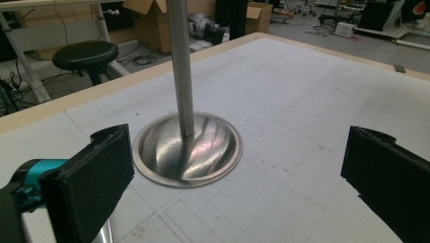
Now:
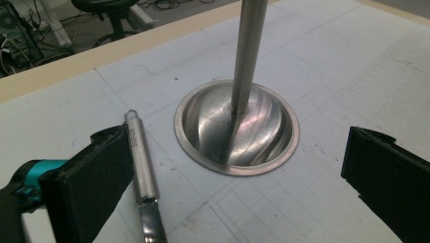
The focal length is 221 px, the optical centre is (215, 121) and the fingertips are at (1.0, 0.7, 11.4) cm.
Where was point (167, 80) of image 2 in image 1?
[129, 116]
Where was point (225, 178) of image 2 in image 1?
[174, 190]
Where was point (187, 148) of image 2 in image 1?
[141, 168]
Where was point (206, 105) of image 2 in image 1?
[163, 133]
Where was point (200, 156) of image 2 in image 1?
[152, 174]
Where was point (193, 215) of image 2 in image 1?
[142, 224]
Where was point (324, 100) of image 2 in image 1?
[265, 121]
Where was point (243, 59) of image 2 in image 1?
[180, 88]
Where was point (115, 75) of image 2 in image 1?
[82, 115]
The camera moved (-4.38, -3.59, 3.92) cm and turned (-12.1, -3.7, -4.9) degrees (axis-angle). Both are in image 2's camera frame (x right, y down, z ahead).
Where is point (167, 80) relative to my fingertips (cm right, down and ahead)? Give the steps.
In image 1: (129, 116)
Lens distortion: small
With the camera's turn undone = (129, 116) rotated by (12.1, 3.7, 4.9) degrees = (145, 62)
Shift in x = 145 - 167 = -22 px
Pixels from centre = 145 - 215 = -70 px
Depth = (focal length · move right - pixels from centre · move ahead) / shift = (221 · (-4.38) - (-70) · 3.92) / (-22) = (-967.98 - (-274.4)) / (-22) = -693.58 / (-22) = 31.5 cm
Right of the camera = (x - centre x) · depth / focal length = (167 - 215) · 31.5 / 221 = -6.8 cm
Down from the camera = (y - centre y) · depth / focal length = (80 - 121) · 31.5 / 221 = -5.8 cm
Offset = (right, down, depth) - fingertips = (-6.8, -5.8, 31.5) - (1.0, 0.7, 11.4) = (-7.8, -6.5, 20.1) cm
Between the fingers? no
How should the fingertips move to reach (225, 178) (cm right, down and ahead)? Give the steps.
In image 1: (174, 190)
Lens distortion: small
With the camera's turn undone = (174, 190) rotated by (12.1, 3.7, 4.9) degrees = (186, 138)
Shift in y = 138 - 178 = -40 px
Pixels from centre = 138 - 121 = 17 px
Depth = (focal length · move down - pixels from centre · move ahead) / shift = (221 · (-3.59) - 17 · 3.92) / (-40) = (-793.39 - 66.64) / (-40) = -860.03 / (-40) = 21.5 cm
Right of the camera = (x - centre x) · depth / focal length = (225 - 215) · 21.5 / 221 = 1.0 cm
Down from the camera = (y - centre y) · depth / focal length = (178 - 121) · 21.5 / 221 = 5.5 cm
Offset = (right, down, depth) - fingertips = (1.0, 5.5, 21.5) - (1.0, 0.7, 11.4) = (0.0, 4.8, 10.1) cm
Between the fingers? no
